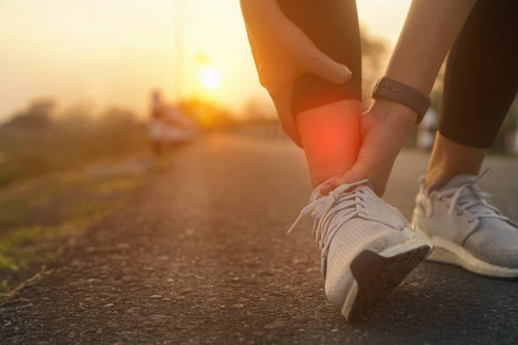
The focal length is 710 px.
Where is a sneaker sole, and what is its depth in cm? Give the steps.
Pixel: (378, 278)
Opposite edges: (342, 308), (427, 244)
Size in the image = √((427 - 342)² + (308 - 244)²) = 106 px
True size ≈ 10.5 cm
Depth = focal length × true size / size in the image = 710 × 10.5 / 106 = 70.3 cm
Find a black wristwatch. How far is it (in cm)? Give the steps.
Pixel: (402, 95)
Opposite edges: (376, 84), (427, 107)
Size in the image = √((427 - 376)² + (107 - 84)²) = 56 px
True size ≈ 6.6 cm
Depth = focal length × true size / size in the image = 710 × 6.6 / 56 = 83.7 cm
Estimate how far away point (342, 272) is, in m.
0.72
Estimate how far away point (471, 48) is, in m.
0.93
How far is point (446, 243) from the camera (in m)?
0.93
